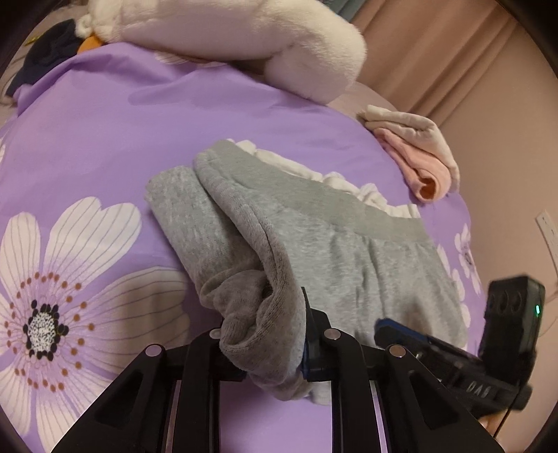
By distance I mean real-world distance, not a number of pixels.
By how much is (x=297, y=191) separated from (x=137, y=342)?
19.8 centimetres

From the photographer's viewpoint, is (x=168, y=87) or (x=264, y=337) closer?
(x=264, y=337)

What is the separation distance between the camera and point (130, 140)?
0.605ft

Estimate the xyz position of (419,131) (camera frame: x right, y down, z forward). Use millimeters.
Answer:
(290, -220, 330)

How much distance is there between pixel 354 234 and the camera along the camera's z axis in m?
0.23

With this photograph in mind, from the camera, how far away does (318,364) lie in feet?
0.23

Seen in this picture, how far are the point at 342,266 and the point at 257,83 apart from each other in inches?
10.63

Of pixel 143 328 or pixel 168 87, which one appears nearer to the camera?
pixel 143 328

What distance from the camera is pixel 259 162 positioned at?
0.21m

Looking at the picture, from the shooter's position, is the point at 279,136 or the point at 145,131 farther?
the point at 279,136

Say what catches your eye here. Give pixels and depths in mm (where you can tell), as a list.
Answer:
- purple floral bedsheet [104,139]
- folded pink garment [418,167]: 350 mm
- grey fleece garment [348,258]: 209 mm

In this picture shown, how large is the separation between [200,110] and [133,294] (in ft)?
0.77

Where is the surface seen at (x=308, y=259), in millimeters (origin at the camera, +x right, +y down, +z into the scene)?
(27, 18, 191)

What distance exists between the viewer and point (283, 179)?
0.21m

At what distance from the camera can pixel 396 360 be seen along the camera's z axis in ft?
0.20

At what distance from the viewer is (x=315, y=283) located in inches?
7.13

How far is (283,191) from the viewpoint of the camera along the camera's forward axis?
214 mm

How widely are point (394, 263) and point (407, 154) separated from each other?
266mm
